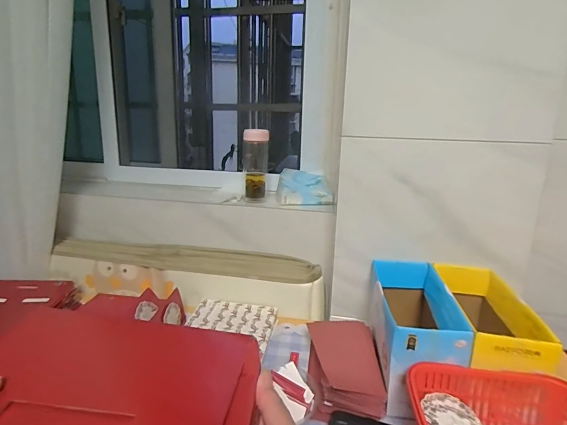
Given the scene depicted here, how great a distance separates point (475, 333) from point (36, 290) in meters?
0.867

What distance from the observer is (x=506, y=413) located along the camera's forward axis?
531 millimetres

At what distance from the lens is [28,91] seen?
0.685 meters

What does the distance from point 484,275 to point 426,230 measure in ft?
0.445

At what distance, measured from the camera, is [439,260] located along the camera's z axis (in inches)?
28.19

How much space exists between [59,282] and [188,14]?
0.915 meters

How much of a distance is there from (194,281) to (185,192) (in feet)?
0.871

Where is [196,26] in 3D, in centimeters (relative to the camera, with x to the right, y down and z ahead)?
(-30.6, -65.6, 113.9)

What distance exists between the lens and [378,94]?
63.0 cm

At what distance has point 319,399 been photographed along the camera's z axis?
560mm

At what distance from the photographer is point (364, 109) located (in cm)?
64.4

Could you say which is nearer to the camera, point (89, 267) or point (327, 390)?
point (327, 390)

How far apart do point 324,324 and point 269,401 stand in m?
0.443

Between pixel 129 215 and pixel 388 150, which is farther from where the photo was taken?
pixel 129 215

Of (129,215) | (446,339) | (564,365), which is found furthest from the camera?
(129,215)

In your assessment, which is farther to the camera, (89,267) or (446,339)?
(89,267)

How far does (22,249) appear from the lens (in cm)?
83.1

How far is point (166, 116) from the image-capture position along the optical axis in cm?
105.0

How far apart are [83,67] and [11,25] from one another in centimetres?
52.8

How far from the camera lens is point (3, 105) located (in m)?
0.724

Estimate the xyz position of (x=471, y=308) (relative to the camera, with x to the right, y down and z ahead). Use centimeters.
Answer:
(38.7, 19.5, 74.4)

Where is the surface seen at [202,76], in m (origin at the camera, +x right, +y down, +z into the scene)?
(-0.296, -0.495, 1.190)

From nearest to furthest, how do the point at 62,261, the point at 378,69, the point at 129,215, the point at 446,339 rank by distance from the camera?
the point at 446,339, the point at 378,69, the point at 62,261, the point at 129,215
